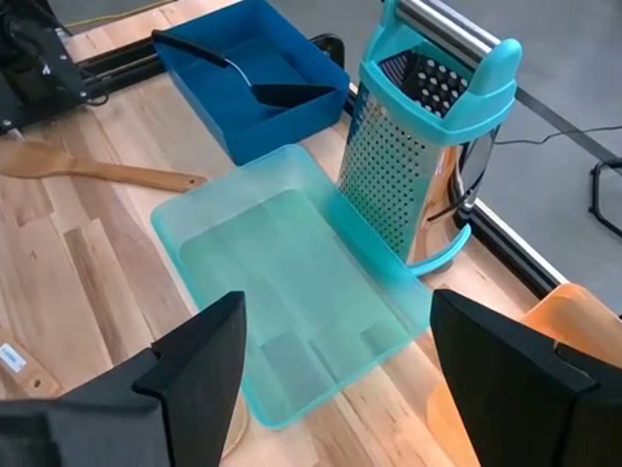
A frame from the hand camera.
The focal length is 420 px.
Which is the more faraway one, the spot at 345,444 or the spot at 70,247? The spot at 70,247.
Looking at this photo, what's the depth of the spot at 592,27? About 223.6 centimeters.
Estimate the camera's range to the spot at 481,25. About 223.6 centimeters.
What is the range offset of the spot at 49,165 behind the spot at 432,427? About 17.6 centimeters.
Find the real distance, not the image one, between the spot at 432,427 and the spot at 481,25. About 240.0 centimeters.
